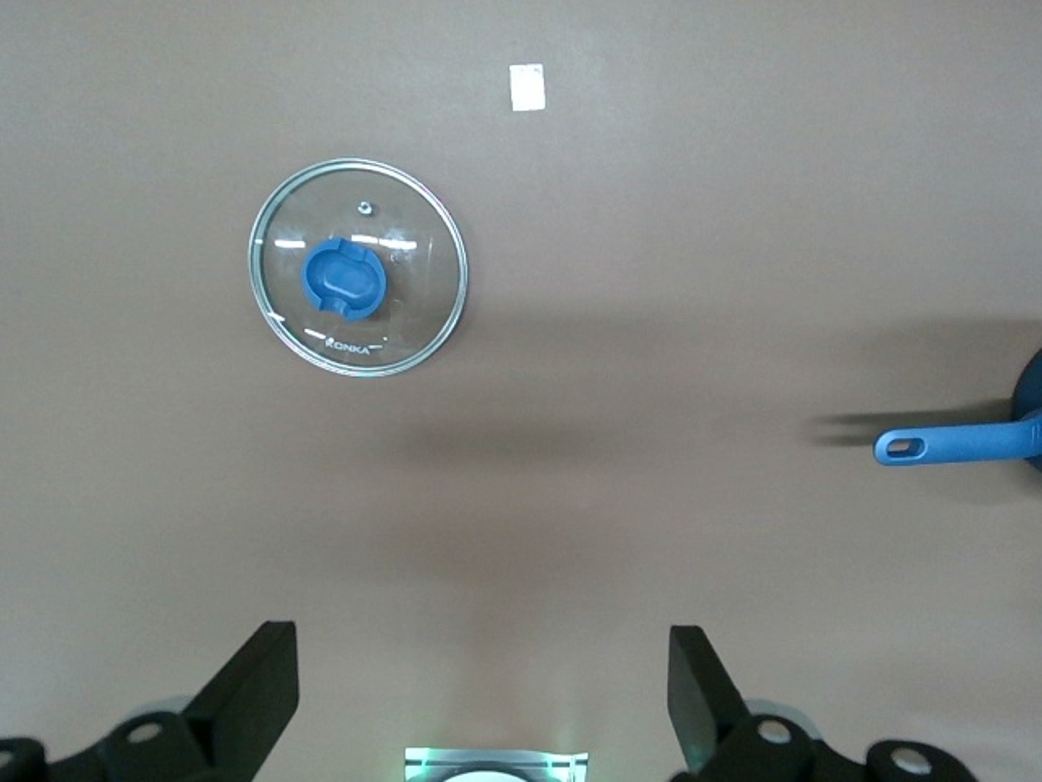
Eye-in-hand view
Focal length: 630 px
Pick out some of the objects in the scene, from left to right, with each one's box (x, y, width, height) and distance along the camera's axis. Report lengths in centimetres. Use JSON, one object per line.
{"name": "glass pot lid", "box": [249, 158, 218, 218], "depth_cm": 46.9}
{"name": "white paper square", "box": [510, 64, 35, 47], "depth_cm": 47.0}

